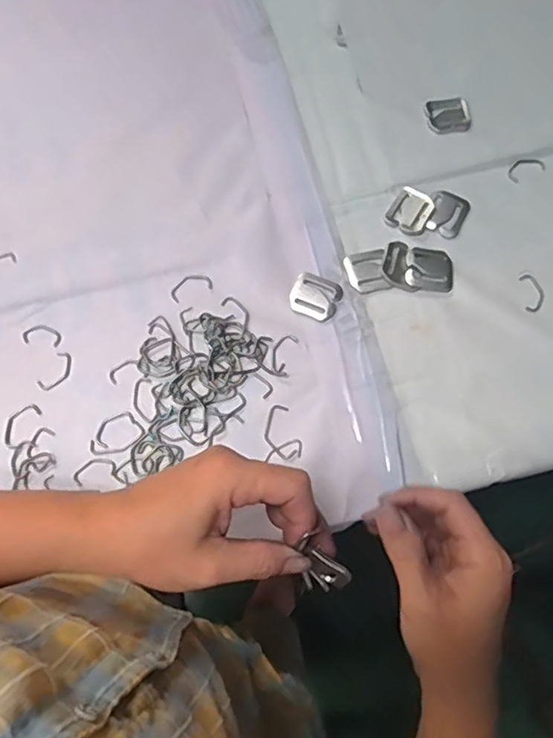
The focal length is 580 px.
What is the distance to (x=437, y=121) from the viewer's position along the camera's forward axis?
527 mm

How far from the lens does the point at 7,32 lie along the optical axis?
0.55 meters

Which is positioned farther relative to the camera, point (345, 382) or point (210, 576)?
point (345, 382)

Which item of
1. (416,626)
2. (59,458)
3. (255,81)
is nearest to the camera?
(416,626)

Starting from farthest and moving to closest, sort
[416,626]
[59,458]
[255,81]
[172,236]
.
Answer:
1. [255,81]
2. [172,236]
3. [59,458]
4. [416,626]

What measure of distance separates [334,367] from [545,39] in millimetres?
376

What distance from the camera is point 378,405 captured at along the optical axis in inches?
17.95

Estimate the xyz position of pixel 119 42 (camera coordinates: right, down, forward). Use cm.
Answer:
(-14.6, -30.3, 54.4)

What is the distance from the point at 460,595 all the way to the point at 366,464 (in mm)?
144

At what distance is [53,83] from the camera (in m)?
0.53

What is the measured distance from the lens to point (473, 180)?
0.51 meters

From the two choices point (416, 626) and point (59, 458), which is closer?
point (416, 626)

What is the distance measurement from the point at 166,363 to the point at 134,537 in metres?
0.20

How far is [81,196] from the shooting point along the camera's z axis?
50.7cm

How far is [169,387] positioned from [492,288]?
275 mm

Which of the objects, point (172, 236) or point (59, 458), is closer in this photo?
point (59, 458)

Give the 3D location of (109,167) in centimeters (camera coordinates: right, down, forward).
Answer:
(-14.6, -17.6, 51.3)

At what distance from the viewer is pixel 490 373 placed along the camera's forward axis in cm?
46.2

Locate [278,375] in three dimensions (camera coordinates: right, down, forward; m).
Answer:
(0.001, 0.005, 0.464)

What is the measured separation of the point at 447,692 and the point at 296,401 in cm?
22.2

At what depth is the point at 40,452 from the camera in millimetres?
449

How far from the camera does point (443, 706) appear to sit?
0.31 m

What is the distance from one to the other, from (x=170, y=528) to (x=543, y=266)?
37.7cm
